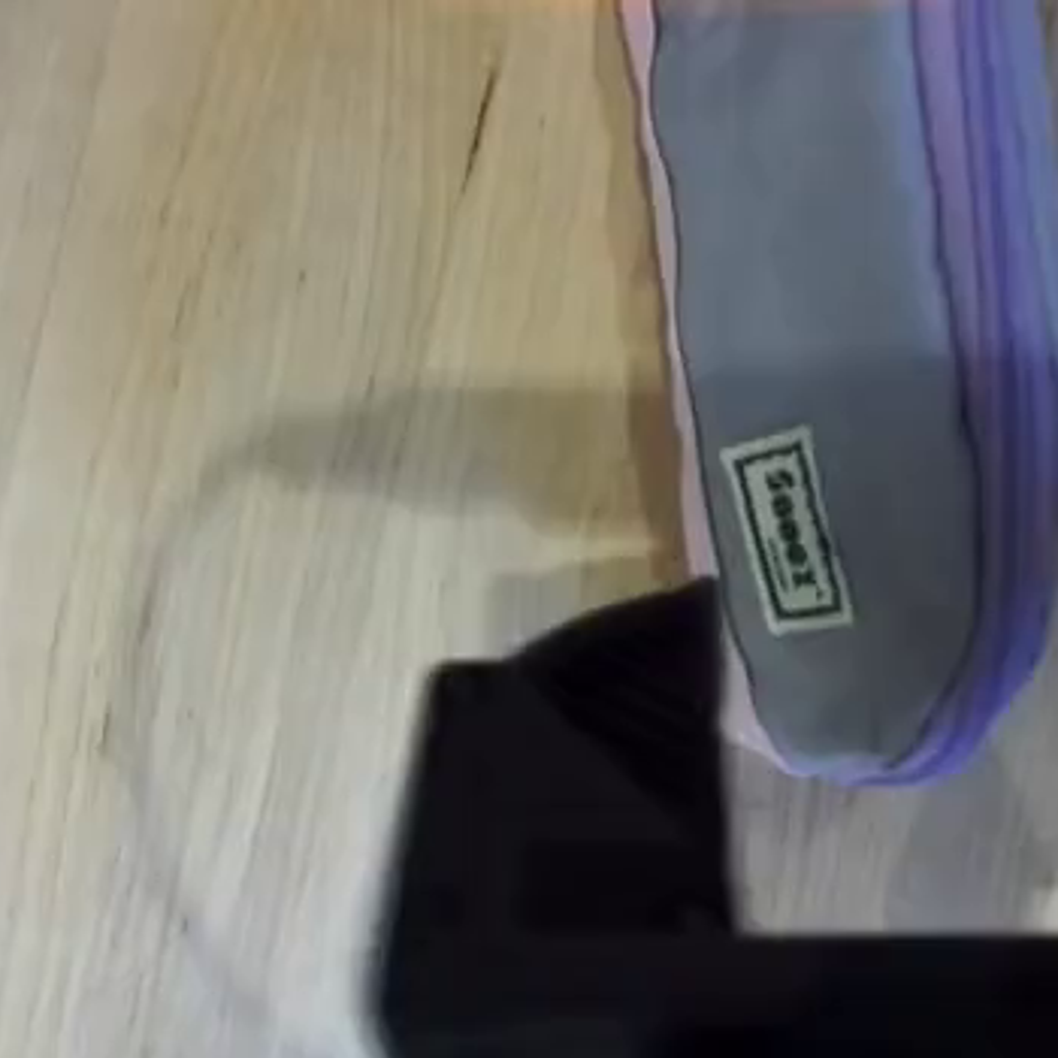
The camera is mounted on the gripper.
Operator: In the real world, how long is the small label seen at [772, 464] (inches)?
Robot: 1.5 in
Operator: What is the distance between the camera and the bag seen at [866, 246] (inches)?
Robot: 7.5 in
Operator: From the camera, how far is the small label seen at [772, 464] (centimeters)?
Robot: 21.6 cm
